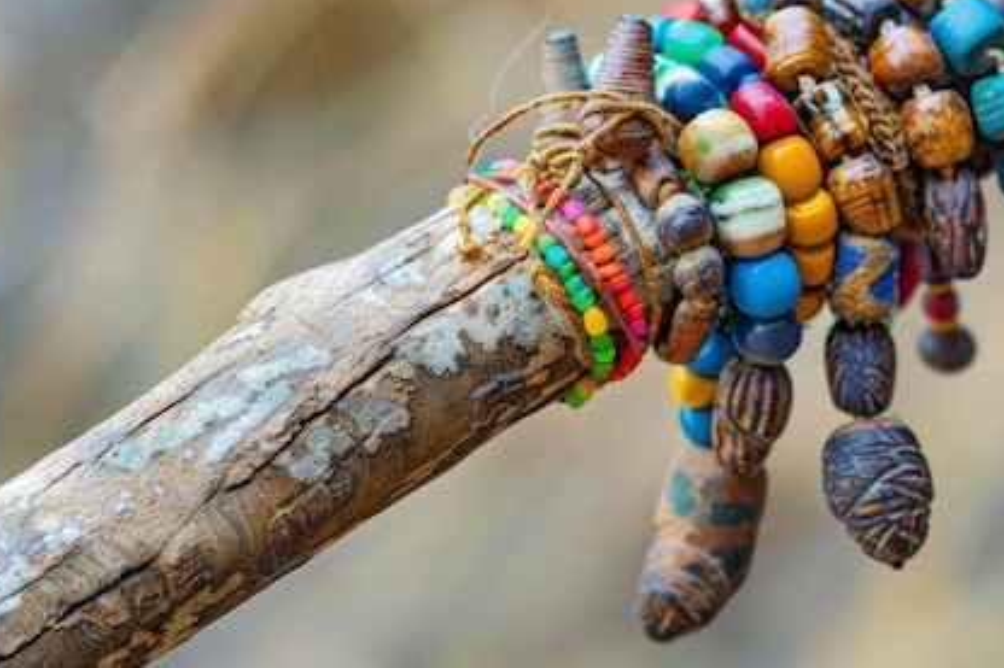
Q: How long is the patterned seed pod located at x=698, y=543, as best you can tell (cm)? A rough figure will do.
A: 3
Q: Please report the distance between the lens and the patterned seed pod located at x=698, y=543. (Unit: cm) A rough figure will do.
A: 33
